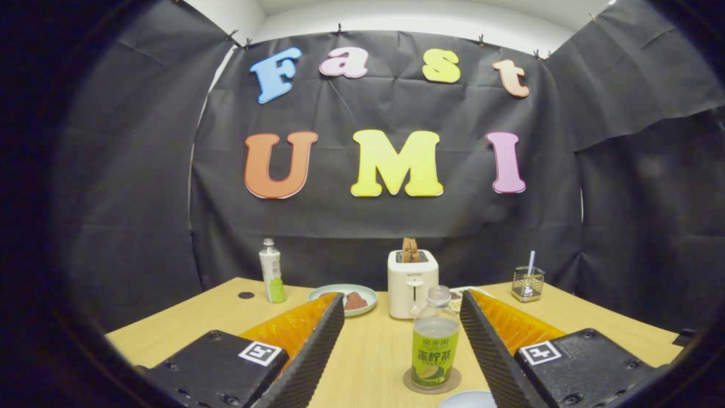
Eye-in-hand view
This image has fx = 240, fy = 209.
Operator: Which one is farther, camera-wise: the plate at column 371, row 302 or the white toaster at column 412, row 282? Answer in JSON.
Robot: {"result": "plate"}
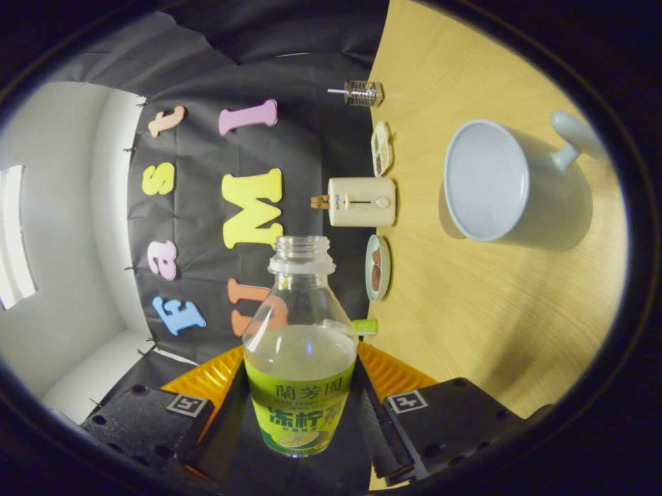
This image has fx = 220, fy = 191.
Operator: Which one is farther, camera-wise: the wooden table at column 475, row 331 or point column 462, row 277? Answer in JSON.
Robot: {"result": "point column 462, row 277"}
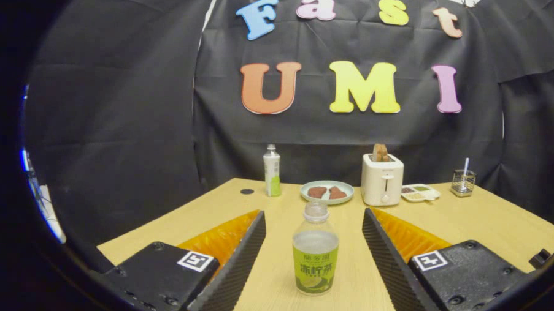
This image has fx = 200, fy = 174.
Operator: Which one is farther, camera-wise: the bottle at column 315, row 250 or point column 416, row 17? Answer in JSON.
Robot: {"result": "point column 416, row 17"}
